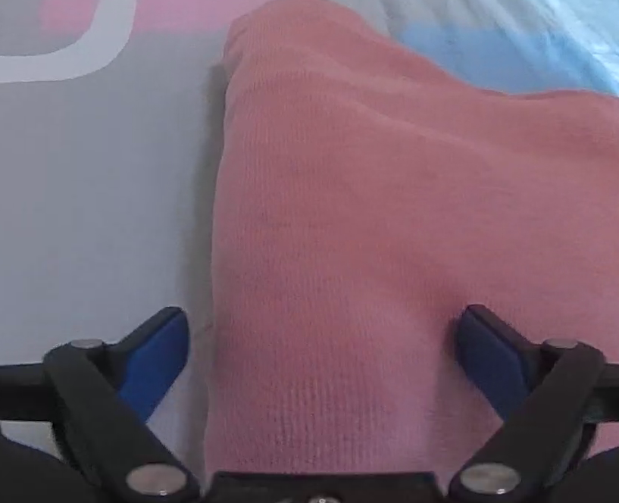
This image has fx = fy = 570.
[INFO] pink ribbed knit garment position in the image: (437, 217)
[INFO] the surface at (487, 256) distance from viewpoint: 17.3 centimetres
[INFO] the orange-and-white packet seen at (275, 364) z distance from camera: Not in frame
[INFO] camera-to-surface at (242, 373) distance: 13.7 centimetres
